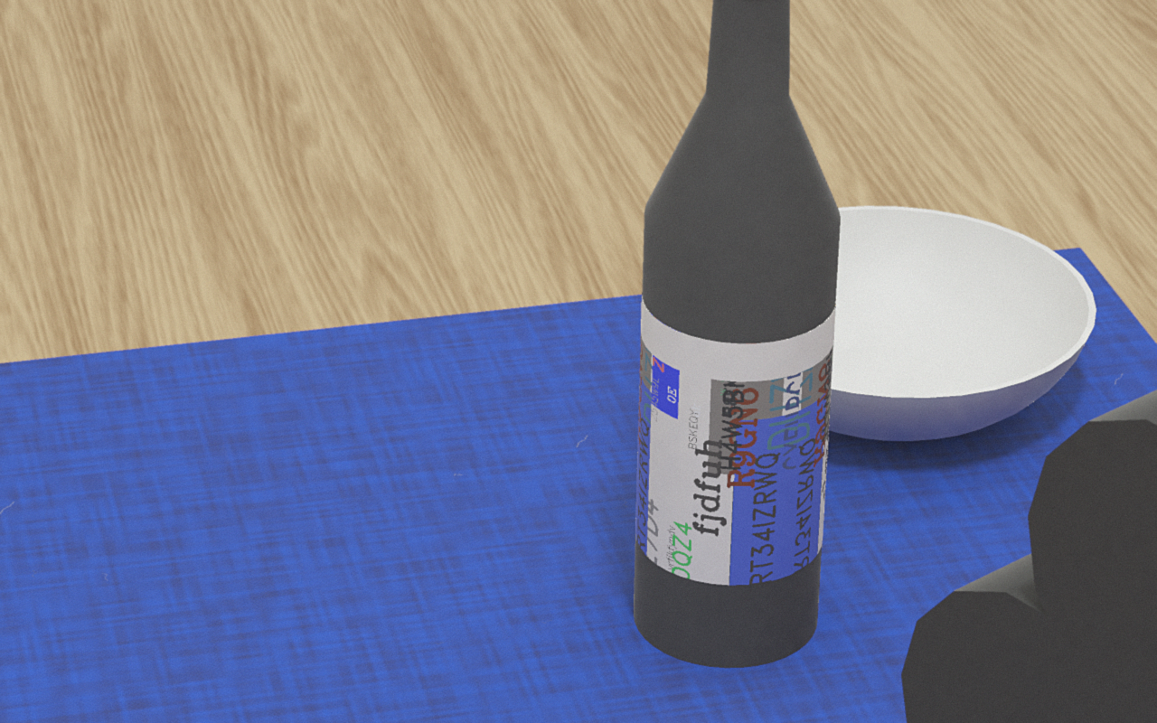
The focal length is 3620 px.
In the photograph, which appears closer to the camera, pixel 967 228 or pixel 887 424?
pixel 887 424

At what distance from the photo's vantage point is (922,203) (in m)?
3.324

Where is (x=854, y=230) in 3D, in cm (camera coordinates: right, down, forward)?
(13.0, -6.2, 170.5)

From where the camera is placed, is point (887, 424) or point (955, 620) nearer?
point (955, 620)

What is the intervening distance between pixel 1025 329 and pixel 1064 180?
5.670ft

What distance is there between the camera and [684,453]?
4.641 feet

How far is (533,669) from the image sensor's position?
1455mm

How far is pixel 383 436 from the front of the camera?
1.612 meters

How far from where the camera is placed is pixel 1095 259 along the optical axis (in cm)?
323.3

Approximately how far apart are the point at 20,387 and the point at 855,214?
15.63 inches

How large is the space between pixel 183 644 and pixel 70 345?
1630 millimetres

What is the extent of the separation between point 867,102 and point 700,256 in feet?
7.096

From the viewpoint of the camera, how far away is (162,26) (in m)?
3.639

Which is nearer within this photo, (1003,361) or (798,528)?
(798,528)

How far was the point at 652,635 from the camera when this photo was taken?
4.819ft

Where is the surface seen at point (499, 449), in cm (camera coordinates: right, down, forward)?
(-3.5, 3.9, 160.4)

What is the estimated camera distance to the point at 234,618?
4.867 ft

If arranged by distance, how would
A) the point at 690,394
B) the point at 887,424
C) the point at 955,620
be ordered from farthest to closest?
1. the point at 887,424
2. the point at 690,394
3. the point at 955,620

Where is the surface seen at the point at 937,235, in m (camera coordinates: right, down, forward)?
(0.169, -0.059, 1.702)

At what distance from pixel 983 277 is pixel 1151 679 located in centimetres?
64.8

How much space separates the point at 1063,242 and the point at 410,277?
59.1cm

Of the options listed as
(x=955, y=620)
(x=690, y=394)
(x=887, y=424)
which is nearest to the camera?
(x=955, y=620)

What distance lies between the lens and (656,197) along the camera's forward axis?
139.0 cm
